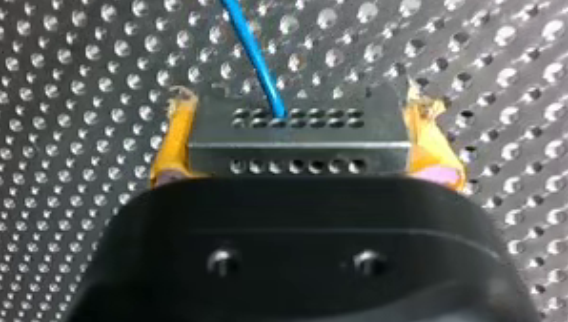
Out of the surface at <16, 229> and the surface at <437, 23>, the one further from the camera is the surface at <16, 229>.
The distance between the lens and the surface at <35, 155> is 15.3 in.
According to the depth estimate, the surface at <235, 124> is 4.9 in from the camera.
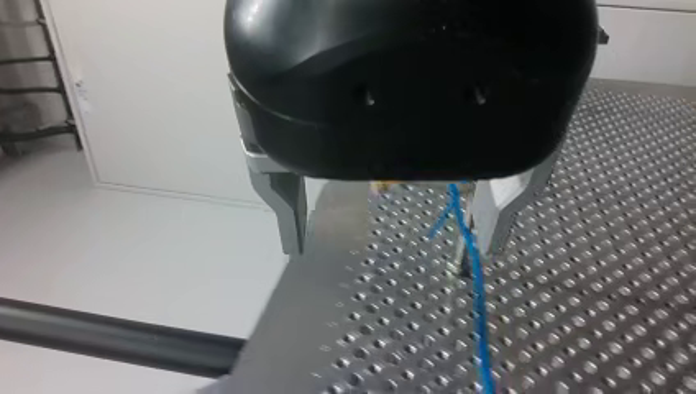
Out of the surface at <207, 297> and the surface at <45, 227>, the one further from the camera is the surface at <45, 227>.
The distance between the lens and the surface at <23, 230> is 61.5 in.
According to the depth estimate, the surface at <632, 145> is 23.1 in from the camera.
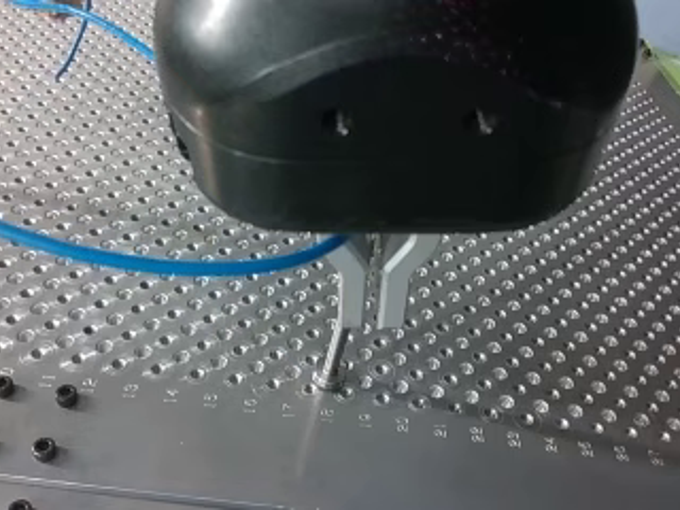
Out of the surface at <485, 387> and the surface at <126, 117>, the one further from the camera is the surface at <126, 117>.
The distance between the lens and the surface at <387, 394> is 13.7 in.
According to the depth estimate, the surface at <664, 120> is 27.8 in from the camera.
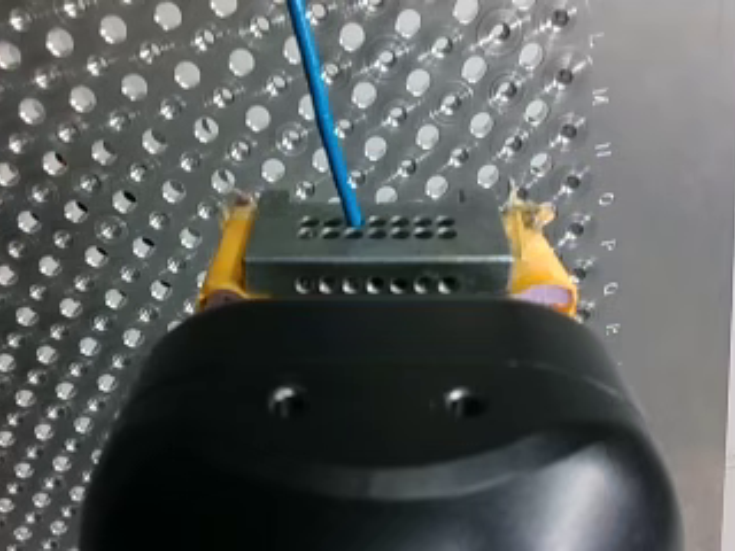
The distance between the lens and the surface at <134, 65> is 9.7 in.
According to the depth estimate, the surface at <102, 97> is 9.9 in from the camera.
